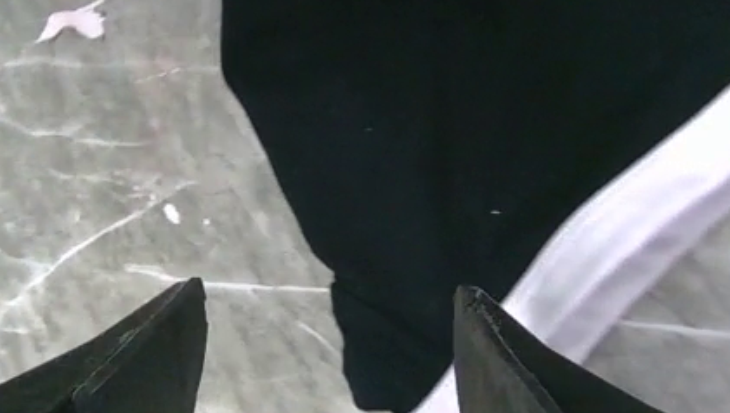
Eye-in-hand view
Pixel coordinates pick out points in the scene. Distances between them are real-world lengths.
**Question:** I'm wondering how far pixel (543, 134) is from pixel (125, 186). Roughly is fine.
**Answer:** Looks like 6in.

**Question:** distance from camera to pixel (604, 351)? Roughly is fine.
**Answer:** It's roughly 9in from the lens.

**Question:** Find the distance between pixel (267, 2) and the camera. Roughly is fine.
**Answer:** It's about 10in away.

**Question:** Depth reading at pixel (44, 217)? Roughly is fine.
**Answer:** About 12in.

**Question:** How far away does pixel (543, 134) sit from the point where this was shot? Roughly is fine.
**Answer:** Estimated at 9in.

